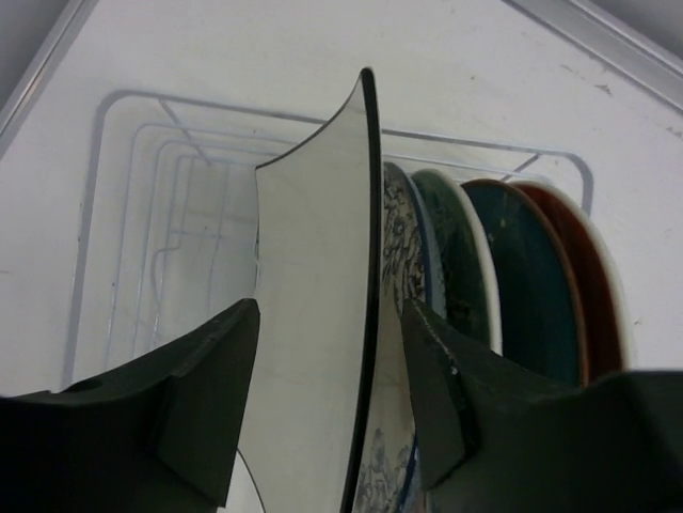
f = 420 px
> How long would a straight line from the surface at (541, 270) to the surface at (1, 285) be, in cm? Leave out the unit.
41.0
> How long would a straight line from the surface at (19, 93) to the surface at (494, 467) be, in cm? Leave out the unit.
45.6
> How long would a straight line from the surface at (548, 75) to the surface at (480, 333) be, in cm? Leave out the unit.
32.0
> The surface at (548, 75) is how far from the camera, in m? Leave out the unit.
0.370
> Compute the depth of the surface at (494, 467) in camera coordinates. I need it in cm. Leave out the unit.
6.2
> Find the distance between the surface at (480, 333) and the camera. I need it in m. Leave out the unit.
0.152
